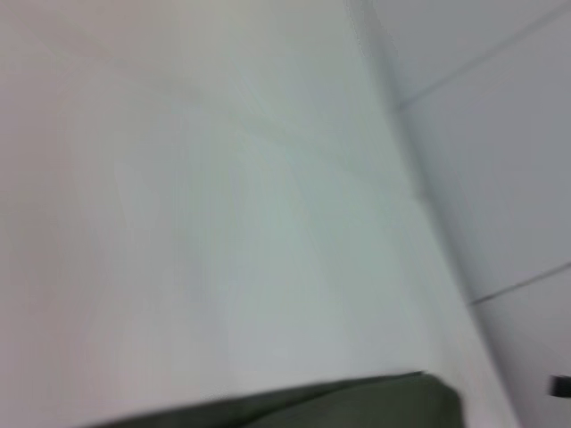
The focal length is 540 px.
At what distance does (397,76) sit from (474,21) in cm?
15.7

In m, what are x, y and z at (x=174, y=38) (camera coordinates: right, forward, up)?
(-0.092, 0.478, 0.157)

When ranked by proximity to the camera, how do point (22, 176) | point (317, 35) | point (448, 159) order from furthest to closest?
point (448, 159) → point (317, 35) → point (22, 176)

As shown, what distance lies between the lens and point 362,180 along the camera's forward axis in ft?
2.299

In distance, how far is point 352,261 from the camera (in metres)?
0.582

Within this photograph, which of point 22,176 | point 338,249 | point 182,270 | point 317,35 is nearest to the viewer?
point 22,176

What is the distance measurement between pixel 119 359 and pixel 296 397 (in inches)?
6.11

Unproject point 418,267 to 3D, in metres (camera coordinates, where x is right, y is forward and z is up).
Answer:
(0.189, 0.737, -0.068)

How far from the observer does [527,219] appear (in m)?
0.875

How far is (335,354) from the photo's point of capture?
0.478 m

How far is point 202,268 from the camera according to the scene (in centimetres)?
38.5

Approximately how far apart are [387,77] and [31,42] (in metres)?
0.747

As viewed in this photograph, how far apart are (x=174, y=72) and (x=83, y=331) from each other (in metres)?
0.247

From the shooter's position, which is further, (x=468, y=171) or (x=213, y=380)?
(x=468, y=171)

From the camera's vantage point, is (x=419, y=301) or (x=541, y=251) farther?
(x=541, y=251)

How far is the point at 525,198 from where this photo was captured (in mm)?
880

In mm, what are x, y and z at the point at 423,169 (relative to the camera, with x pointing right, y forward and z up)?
(253, 958, 84)

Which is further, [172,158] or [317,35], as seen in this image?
[317,35]

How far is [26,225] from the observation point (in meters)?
0.291

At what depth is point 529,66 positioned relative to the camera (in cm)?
89.1

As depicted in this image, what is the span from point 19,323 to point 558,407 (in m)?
0.816

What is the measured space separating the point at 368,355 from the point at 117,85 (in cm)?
33.1

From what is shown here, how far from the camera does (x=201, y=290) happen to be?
37.6 centimetres
